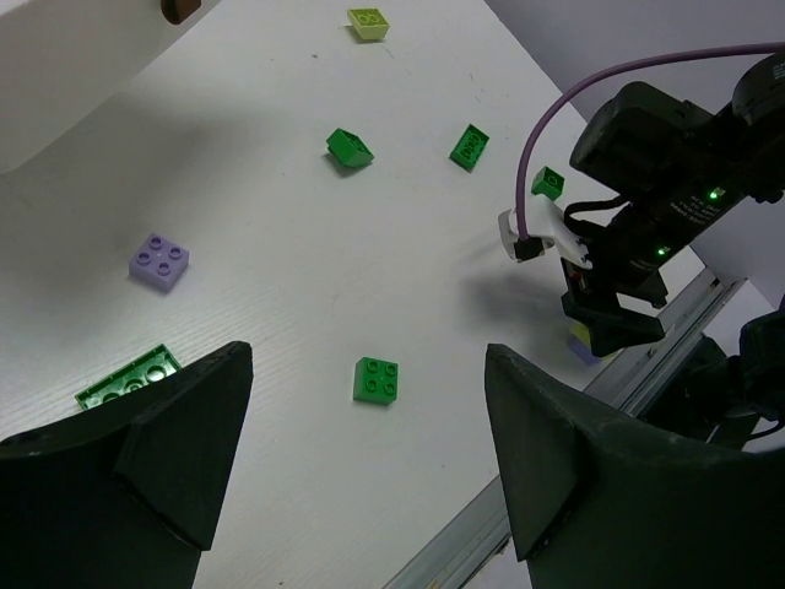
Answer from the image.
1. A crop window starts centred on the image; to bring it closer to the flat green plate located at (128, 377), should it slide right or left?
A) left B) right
A)
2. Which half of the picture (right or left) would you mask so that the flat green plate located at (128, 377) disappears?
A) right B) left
B)
